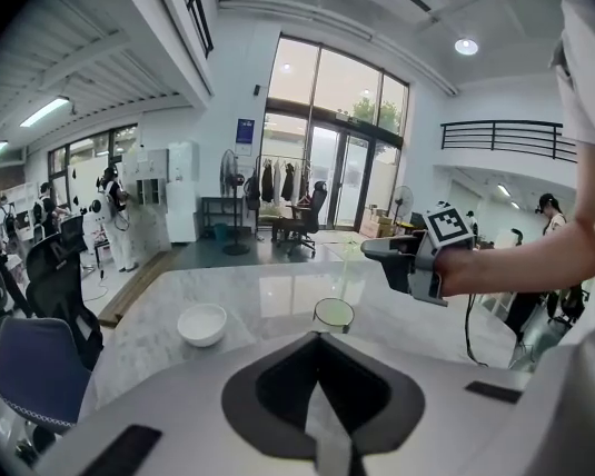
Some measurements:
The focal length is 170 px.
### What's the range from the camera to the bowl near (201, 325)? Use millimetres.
I'd say 292 millimetres.

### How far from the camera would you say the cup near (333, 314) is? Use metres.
Its depth is about 0.265 metres.

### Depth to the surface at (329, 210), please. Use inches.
Depth: 149.0 inches.

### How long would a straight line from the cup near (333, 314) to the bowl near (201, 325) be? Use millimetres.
It's about 259 millimetres.

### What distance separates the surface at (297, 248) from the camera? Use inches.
The camera is 109.1 inches from the surface at (297, 248).

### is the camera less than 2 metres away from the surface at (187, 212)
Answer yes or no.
no

